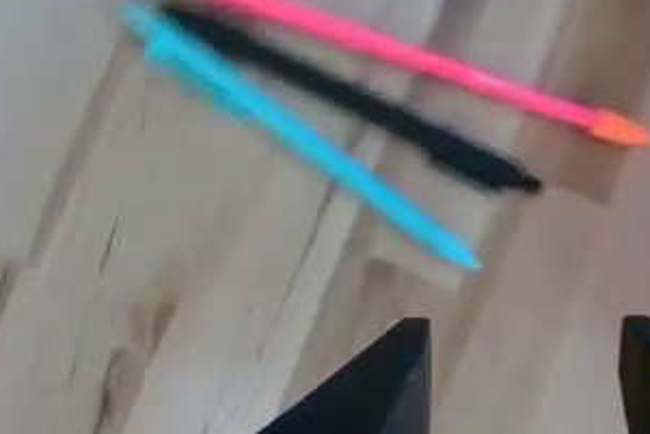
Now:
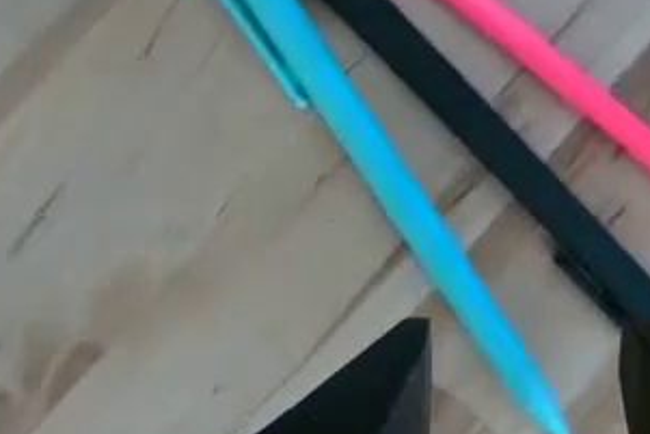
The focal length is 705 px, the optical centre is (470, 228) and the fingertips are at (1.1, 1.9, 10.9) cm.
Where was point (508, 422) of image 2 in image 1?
[440, 272]
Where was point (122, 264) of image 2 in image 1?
[169, 251]
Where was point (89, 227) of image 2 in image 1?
[143, 234]
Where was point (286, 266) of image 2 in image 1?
[267, 217]
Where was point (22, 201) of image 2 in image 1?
[99, 231]
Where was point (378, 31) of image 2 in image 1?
[273, 61]
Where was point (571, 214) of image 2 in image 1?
[429, 132]
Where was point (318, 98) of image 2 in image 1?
[253, 111]
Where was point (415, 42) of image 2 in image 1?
[297, 63]
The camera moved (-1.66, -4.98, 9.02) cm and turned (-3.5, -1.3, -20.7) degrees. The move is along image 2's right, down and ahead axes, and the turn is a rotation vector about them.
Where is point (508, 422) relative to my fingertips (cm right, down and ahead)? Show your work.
Same point in image 1: (440, 272)
Lens distortion: small
Without the rotation = (440, 272) rotated by (3.5, 1.3, 20.7) degrees = (450, 219)
Parallax in y = 219 - 422 = -203 px
Pixels from centre = 219 - 228 = -9 px
Depth = (focal length * move down - pixels from centre * move ahead) / parallax = (705 * (-4.98) - (-9) * 9.02) / (-203) = (-3510.9 - (-81.18)) / (-203) = -3429.72 / (-203) = 16.9 cm
Right of the camera = (x - centre x) * depth / focal length = (508 - 470) * 16.9 / 705 = 0.9 cm
Down from the camera = (y - centre y) * depth / focal length = (422 - 228) * 16.9 / 705 = 4.7 cm
From the fingertips = (right, down, depth) - fingertips = (0.9, 4.7, 16.9) - (1.1, 1.9, 10.9) = (-0.2, 2.8, 6.0) cm
If I closed now, would that point be between the fingertips? no
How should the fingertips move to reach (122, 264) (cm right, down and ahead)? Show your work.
Same point in image 1: (169, 251)
Lens distortion: small
Without the rotation = (169, 251) rotated by (3.5, 1.3, 20.7) degrees = (205, 104)
Parallax in y = 104 - 264 = -160 px
Pixels from centre = 104 - 228 = -124 px
Depth = (focal length * move down - pixels from centre * move ahead) / parallax = (705 * (-4.98) - (-124) * 9.02) / (-160) = (-3510.9 - (-1118.48)) / (-160) = -2392.42 / (-160) = 15.0 cm
Right of the camera = (x - centre x) * depth / focal length = (122 - 470) * 15.0 / 705 = -7.4 cm
Down from the camera = (y - centre y) * depth / focal length = (264 - 228) * 15.0 / 705 = 0.8 cm
From the fingertips = (right, down, depth) - fingertips = (-7.4, 0.8, 15.0) - (1.1, 1.9, 10.9) = (-8.5, -1.1, 4.1) cm
If I closed now, would that point be between the fingertips? no
